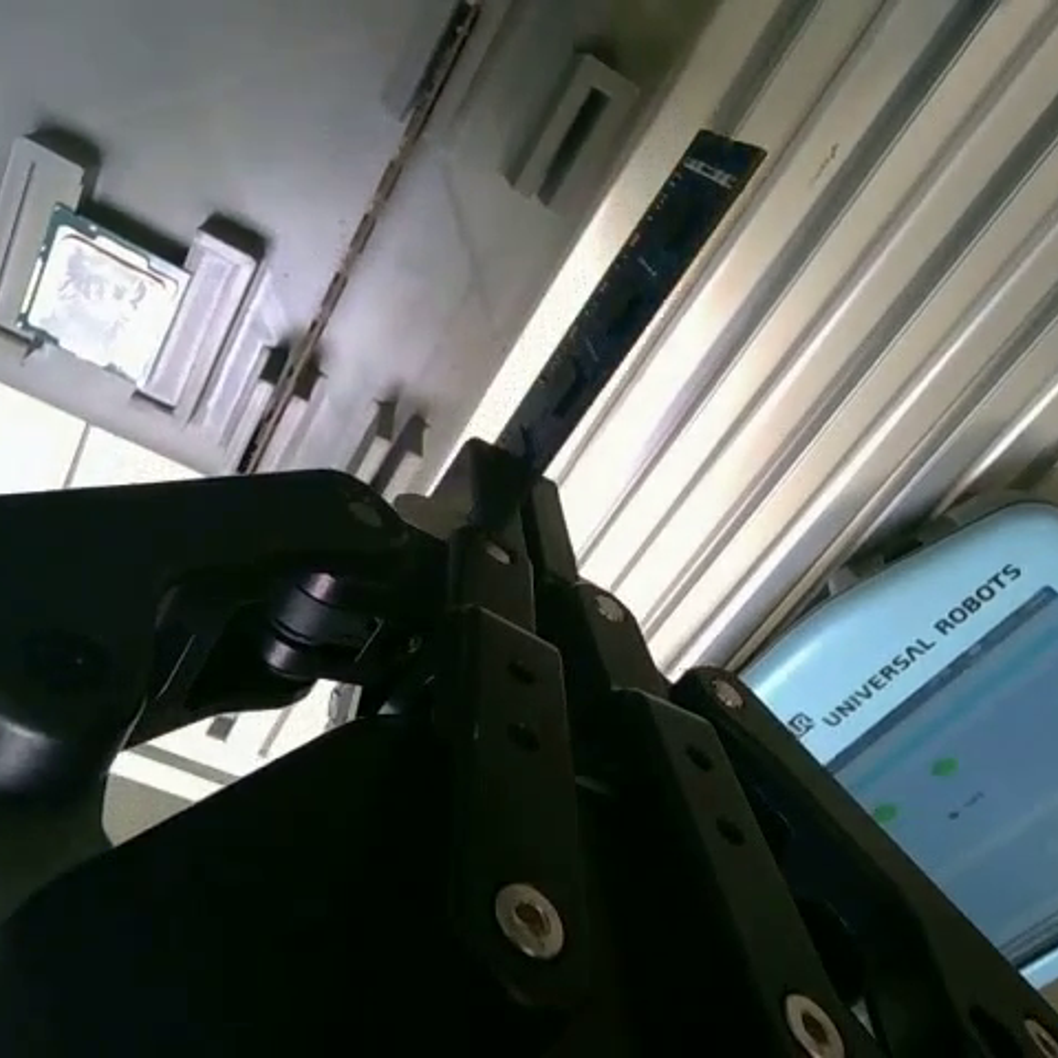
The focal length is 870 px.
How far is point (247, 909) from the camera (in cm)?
6.3
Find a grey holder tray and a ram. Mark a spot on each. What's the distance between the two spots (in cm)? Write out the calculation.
Grey holder tray: at (208, 133), depth ≈ 22.8 cm
Ram: at (635, 298), depth ≈ 14.0 cm
Offset across the image ≈ 11.6 cm
Depth offset = 22.8 − 14.0 = 8.8 cm
Total distance = √(offset across the image² + depth offset²) = √(11.6² + 8.8²) = 14.6 cm
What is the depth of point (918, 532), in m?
0.30
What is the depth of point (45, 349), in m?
0.25
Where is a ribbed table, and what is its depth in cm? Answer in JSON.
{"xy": [911, 289], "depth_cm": 26.1}
